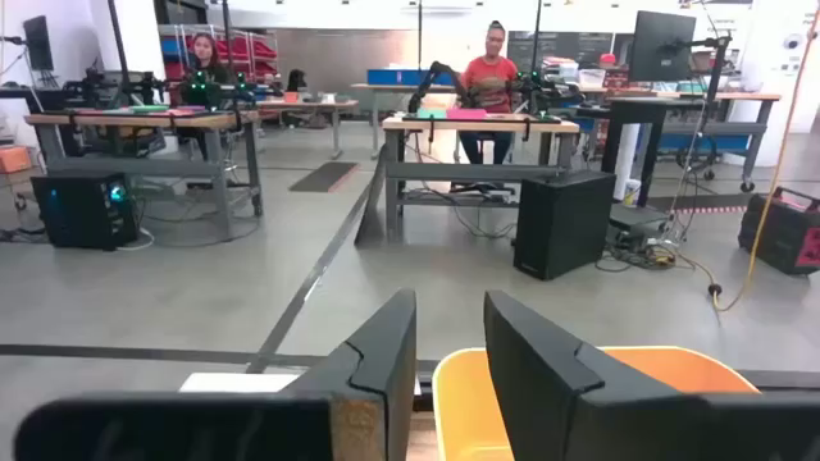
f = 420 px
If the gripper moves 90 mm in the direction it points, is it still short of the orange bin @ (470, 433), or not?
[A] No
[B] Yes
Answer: B
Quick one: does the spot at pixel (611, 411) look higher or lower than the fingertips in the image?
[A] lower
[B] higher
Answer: A
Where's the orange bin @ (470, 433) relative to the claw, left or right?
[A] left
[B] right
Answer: B
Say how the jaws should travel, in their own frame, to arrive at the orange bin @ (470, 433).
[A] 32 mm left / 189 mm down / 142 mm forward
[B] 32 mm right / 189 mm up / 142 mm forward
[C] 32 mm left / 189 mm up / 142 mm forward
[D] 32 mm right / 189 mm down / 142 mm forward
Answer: D
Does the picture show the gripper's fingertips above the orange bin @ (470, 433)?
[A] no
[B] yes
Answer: B
